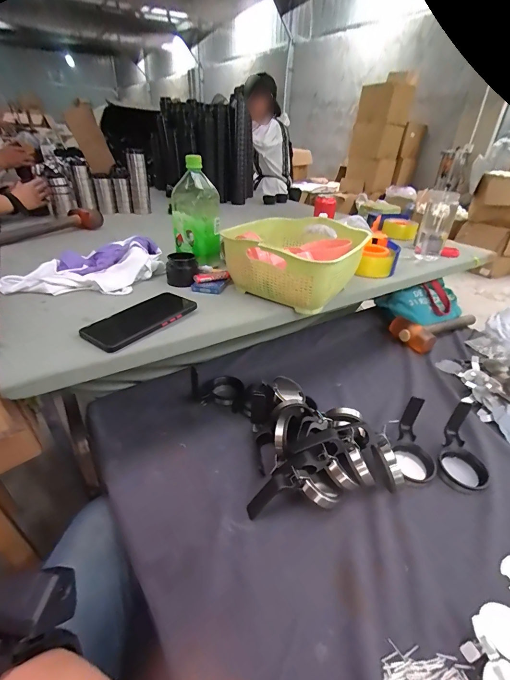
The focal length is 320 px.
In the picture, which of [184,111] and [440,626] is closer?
[440,626]

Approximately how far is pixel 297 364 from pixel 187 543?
0.425 metres

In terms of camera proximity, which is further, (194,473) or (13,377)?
(194,473)

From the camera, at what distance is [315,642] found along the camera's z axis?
0.336 meters

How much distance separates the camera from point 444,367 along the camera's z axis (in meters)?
0.751

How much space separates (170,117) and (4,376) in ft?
6.331

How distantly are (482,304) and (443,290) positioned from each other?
1730 mm

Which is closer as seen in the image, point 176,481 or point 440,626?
point 440,626

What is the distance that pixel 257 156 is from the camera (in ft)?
7.446

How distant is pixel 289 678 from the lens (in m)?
0.316

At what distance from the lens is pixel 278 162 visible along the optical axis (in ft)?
7.389

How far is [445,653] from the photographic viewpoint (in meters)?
0.333

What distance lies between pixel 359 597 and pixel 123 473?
0.355 m

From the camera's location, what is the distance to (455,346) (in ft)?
2.788

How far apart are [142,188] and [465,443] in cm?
148.8

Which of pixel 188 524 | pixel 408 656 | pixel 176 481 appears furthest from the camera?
pixel 176 481

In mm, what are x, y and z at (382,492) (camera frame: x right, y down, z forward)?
(189, 226, 474)

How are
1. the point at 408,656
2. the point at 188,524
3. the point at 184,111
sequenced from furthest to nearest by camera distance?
the point at 184,111
the point at 188,524
the point at 408,656

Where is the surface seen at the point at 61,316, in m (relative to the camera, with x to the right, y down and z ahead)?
(-0.327, -0.040, 0.542)

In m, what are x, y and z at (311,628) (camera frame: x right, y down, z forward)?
(0.061, 0.311, 0.346)

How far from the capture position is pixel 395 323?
842mm

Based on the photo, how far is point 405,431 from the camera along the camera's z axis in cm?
55.0

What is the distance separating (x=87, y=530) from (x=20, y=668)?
0.293 metres
